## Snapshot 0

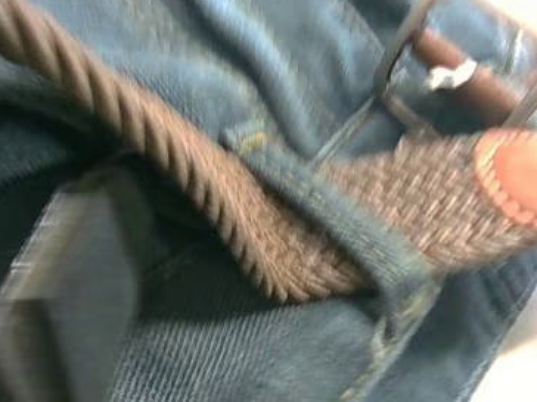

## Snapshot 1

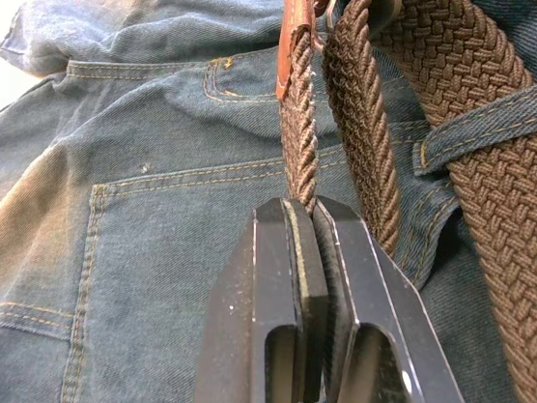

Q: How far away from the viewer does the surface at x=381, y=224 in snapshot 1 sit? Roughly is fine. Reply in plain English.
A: 0.13 m, roughly.
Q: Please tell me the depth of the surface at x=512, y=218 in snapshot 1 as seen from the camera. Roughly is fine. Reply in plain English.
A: Roughly 0.11 m from the viewpoint.
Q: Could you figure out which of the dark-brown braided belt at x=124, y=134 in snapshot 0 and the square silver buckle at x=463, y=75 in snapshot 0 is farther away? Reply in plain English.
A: The square silver buckle.
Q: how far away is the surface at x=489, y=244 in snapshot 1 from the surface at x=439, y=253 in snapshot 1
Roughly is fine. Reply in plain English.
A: 0.02 m or so.
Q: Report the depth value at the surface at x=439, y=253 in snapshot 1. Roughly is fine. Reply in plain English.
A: 0.13 m.
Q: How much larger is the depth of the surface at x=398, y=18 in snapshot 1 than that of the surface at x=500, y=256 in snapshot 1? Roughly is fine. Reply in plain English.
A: Around 0.02 m deeper.
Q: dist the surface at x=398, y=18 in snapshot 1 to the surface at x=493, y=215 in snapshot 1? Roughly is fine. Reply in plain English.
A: ~0.07 m
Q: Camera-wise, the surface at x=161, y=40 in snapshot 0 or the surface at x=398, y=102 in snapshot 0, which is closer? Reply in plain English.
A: The surface at x=161, y=40 in snapshot 0 is nearer.
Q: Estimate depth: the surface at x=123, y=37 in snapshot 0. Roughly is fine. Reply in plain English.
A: Roughly 0.14 m from the viewpoint.
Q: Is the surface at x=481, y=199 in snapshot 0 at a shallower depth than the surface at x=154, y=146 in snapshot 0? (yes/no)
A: No
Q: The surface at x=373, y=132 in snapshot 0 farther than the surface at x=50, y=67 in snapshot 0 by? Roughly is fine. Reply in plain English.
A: 0.09 m behind.
